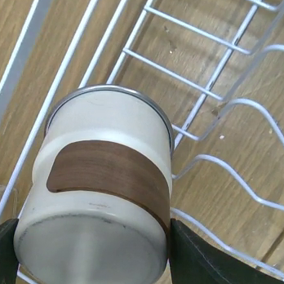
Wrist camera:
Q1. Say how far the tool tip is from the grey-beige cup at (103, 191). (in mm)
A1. ~35 millimeters

